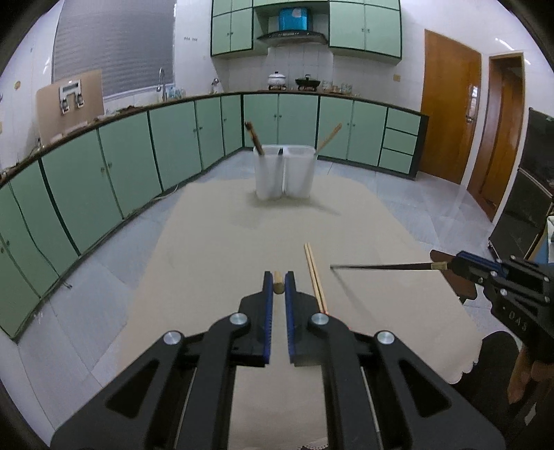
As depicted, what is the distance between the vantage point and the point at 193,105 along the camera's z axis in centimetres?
153.3

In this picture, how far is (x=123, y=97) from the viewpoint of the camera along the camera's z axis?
1.277 m

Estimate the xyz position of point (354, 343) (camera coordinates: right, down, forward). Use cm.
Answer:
(2.7, 4.2, 6.6)

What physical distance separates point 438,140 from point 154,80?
339.9cm

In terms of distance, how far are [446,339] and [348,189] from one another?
482 mm

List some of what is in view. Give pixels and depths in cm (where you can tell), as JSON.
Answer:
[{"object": "translucent white holder", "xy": [289, 173], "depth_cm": 50.1}, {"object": "brown chopstick", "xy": [255, 137], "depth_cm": 40.9}, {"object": "tabletop", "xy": [215, 242], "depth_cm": 40.5}, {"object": "dark chopstick", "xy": [381, 267]}]

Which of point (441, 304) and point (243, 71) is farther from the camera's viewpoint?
point (243, 71)

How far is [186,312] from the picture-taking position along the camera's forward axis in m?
0.278

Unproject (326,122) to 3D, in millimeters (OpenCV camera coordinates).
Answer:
(513, -1131, 2055)

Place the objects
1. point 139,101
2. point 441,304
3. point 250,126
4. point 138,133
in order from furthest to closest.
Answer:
point 139,101 > point 138,133 > point 250,126 > point 441,304

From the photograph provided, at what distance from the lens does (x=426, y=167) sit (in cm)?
230.6

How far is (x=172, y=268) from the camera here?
346 millimetres

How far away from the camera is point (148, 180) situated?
54.51 inches

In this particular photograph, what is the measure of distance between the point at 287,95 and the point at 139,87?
5.162 feet

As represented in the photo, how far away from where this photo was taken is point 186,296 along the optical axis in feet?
0.987

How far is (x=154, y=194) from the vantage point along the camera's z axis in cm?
147.7

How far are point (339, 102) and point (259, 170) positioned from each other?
1.929 meters

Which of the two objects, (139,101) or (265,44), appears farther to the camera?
(265,44)
